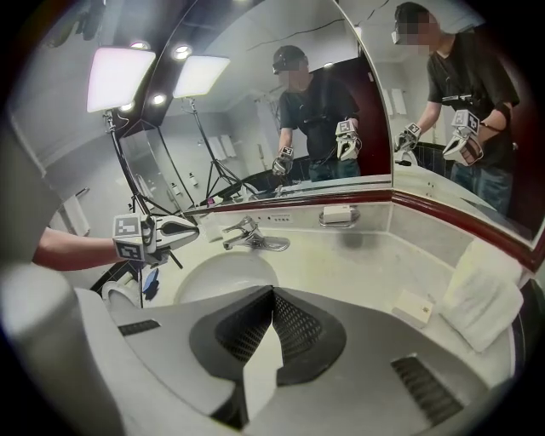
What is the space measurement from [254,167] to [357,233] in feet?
6.718

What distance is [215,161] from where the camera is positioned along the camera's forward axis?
0.930 meters

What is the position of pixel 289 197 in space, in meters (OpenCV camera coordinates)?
(0.054, -0.079, 0.425)

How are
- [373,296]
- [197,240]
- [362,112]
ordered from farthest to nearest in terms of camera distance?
1. [362,112]
2. [197,240]
3. [373,296]

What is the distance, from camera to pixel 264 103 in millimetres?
1603

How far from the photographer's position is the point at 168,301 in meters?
0.344

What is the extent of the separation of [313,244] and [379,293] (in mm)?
224

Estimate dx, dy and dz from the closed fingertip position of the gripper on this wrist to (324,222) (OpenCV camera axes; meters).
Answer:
(0.140, -0.047, 0.217)

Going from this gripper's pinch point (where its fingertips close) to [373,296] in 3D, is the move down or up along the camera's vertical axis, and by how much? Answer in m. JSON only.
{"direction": "down", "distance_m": 0.098}

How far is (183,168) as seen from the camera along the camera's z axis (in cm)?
131.0

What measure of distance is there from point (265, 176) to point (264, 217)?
1.723m

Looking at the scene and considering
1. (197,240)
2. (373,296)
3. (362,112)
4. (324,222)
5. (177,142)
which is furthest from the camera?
(177,142)

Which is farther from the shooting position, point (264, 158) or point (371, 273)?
point (264, 158)

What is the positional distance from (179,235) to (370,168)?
1.698 m

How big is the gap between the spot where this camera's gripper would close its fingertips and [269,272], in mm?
264

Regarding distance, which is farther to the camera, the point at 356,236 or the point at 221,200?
the point at 221,200

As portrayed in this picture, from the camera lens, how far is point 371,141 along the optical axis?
1017mm

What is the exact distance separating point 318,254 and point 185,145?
1871 millimetres

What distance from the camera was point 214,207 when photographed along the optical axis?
28.17 inches

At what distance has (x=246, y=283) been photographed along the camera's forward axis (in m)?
0.354

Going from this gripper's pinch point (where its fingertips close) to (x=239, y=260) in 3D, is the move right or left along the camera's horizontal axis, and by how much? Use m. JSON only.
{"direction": "left", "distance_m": 0.117}

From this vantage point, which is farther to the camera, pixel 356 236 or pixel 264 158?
pixel 264 158

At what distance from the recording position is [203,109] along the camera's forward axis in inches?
54.27

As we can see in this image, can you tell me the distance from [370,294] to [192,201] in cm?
178.5

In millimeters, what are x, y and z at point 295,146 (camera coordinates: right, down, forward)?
(394, -1396, 2194)

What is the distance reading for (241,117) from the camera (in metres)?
1.656

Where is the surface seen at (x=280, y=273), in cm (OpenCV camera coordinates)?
(1.8, 14.6, 33.7)
